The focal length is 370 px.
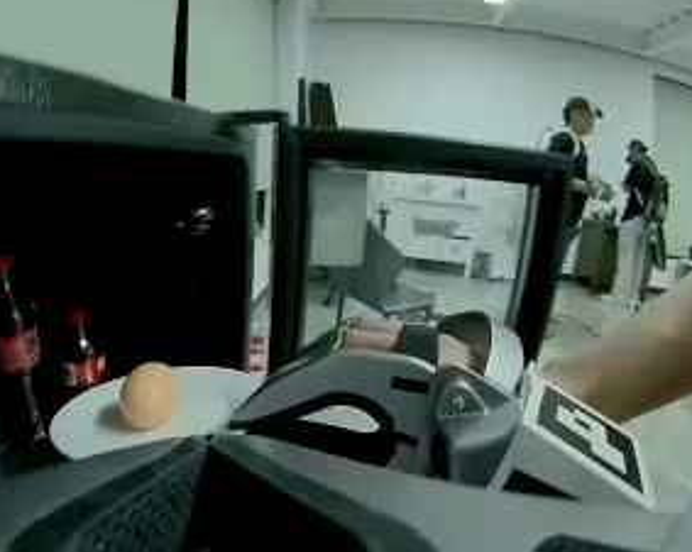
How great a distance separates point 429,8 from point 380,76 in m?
0.95

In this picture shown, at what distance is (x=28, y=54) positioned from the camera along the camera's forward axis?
61.0 centimetres

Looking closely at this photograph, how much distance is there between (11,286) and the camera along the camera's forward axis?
270 mm

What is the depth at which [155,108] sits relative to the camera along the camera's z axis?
0.19 m

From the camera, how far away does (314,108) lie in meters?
3.27

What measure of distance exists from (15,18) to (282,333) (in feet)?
3.29

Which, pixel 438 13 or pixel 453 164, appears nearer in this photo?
pixel 453 164

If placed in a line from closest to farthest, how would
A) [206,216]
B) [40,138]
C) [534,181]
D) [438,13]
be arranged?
[40,138]
[206,216]
[534,181]
[438,13]

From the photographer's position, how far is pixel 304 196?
0.37 m

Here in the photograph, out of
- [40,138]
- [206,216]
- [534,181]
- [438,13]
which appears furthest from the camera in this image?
[438,13]

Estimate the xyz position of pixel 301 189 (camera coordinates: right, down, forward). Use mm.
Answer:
(-42, -88, 370)

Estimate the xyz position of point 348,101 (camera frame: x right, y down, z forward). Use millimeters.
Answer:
(109, -1904, 3936)

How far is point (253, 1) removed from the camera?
7.566 feet

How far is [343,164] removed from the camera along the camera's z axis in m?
0.39

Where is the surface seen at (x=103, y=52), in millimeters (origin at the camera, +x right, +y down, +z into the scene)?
(-746, -764, 917)

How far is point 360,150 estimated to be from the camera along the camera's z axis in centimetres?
37.8

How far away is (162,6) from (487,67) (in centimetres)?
374.9

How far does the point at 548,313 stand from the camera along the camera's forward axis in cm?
51.6

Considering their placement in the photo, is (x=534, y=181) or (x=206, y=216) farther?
(x=534, y=181)

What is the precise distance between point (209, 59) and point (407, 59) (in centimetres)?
285.4

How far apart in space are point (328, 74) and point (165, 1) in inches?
113.85

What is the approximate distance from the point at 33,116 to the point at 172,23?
1.74 metres

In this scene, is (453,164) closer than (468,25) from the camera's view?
Yes
